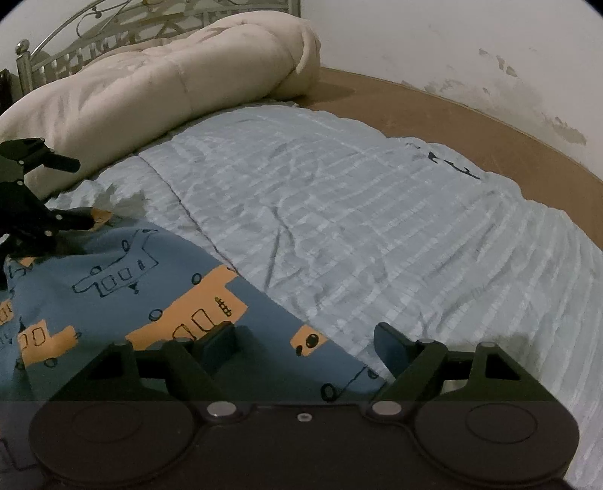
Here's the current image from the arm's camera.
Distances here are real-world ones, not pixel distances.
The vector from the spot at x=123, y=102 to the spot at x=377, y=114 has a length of 572 millimetres.
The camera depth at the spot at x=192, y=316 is 164 millimetres.
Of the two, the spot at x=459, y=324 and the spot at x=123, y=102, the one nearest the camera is the spot at x=459, y=324.
